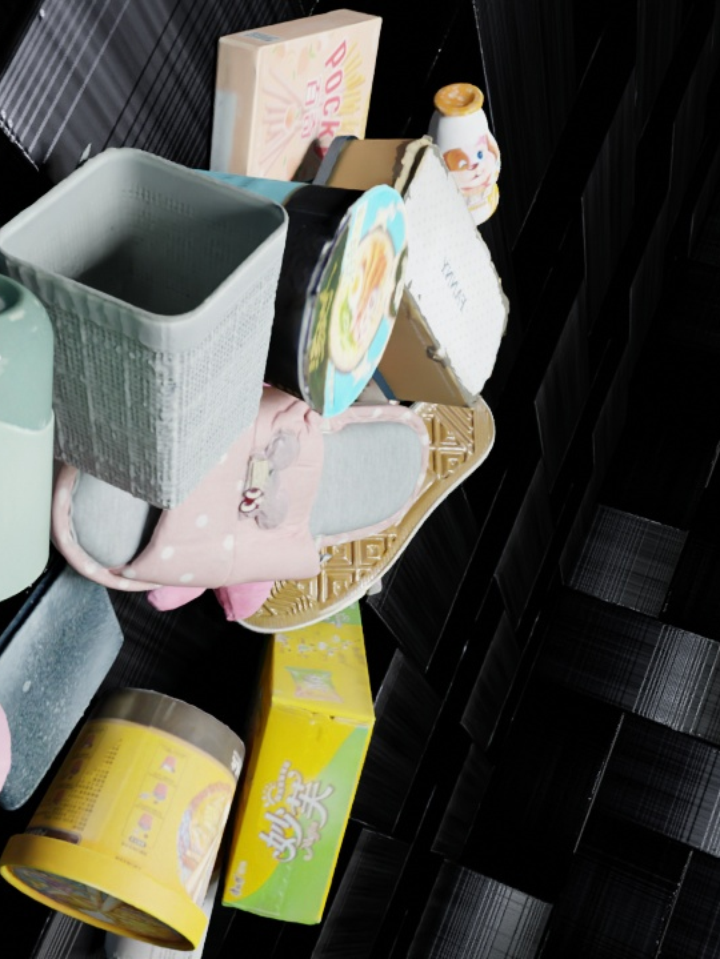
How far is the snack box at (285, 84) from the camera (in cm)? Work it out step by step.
Edges: (214, 92), (371, 92)
Real size across the view ≈ 8.8 cm
Size in the image = 371 - 214 = 157 px
Focal length ≈ 1220 px
Depth = focal length · real size / size in the image = 1220 · 8.8 / 157 = 68.4 cm
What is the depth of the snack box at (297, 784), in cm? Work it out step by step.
Edges: (348, 607), (286, 921)
Real size across the view ≈ 22.8 cm
Size in the image = √((348 - 286)² + (921 - 607)²) = 320 px
Depth = focal length · real size / size in the image = 1220 · 22.8 / 320 = 86.9 cm
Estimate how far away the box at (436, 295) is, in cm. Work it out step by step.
Edges: (374, 139), (468, 406)
Real size across the view ≈ 16.5 cm
Size in the image = √((468 - 374)² + (406 - 139)²) = 283 px
Depth = focal length · real size / size in the image = 1220 · 16.5 / 283 = 71.1 cm
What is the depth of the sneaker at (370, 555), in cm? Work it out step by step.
Edges: (474, 403), (293, 630)
Real size across the view ≈ 20.8 cm
Size in the image = √((474 - 293)² + (630 - 403)²) = 290 px
Depth = focal length · real size / size in the image = 1220 · 20.8 / 290 = 87.5 cm
